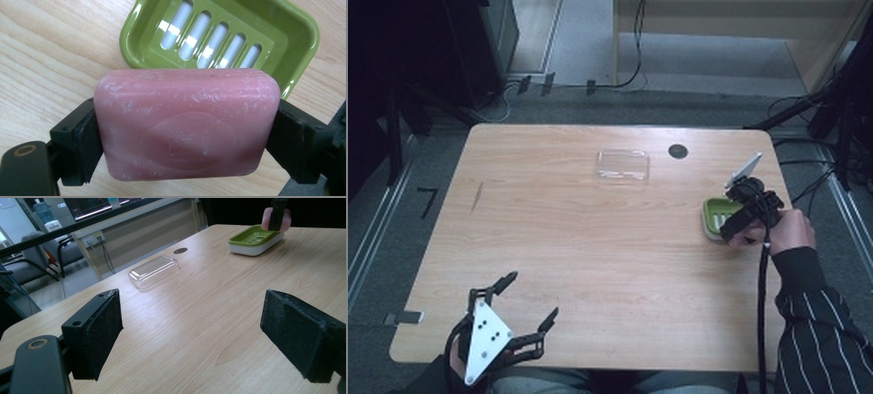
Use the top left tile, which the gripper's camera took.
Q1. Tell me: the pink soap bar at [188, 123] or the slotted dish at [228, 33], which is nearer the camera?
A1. the pink soap bar

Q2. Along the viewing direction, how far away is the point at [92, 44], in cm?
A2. 14.5 cm

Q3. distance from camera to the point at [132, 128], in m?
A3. 0.069 m

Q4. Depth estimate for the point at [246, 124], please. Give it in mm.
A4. 70 mm

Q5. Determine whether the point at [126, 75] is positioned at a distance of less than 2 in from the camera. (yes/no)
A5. no

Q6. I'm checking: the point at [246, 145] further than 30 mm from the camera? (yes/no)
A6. yes

